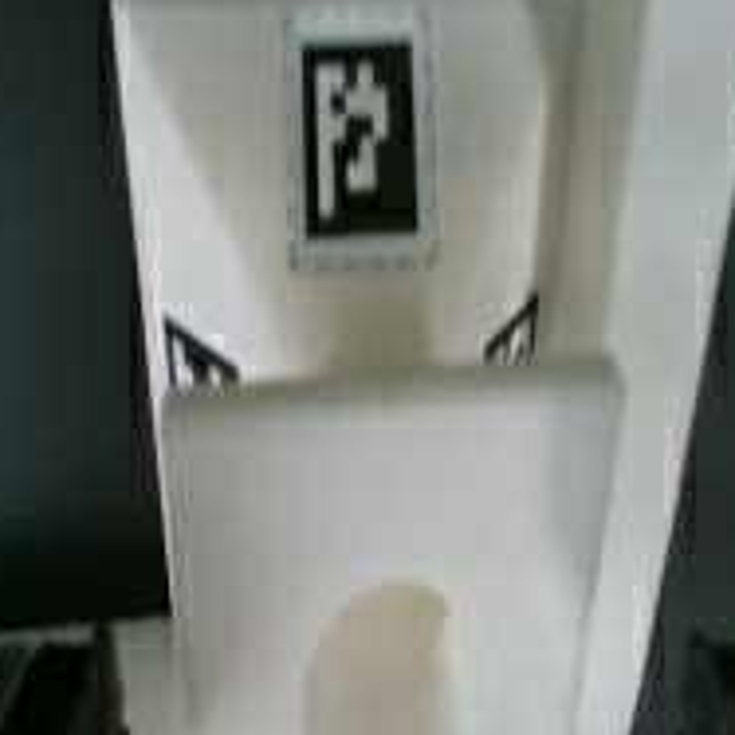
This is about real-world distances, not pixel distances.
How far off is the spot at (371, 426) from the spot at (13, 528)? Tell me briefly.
110 mm or so.
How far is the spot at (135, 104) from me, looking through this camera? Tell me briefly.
About 108 mm.
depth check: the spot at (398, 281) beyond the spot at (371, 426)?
yes
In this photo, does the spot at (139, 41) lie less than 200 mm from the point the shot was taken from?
yes
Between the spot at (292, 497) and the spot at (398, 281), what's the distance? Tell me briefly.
Straight line: 44 mm.
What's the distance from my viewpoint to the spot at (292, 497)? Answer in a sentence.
It's 76 mm away.
